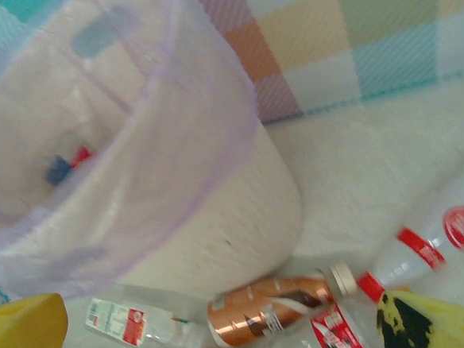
**If I flick the red-banded bottle at (422, 246) sideways toward whichever left-or-right border of the image is farthest, does it go right or left?**
Left

**Suppose the photo fades out column by column, beginning on the left. Is the red-banded bottle at (422, 246) gone before the middle of the picture?**
No

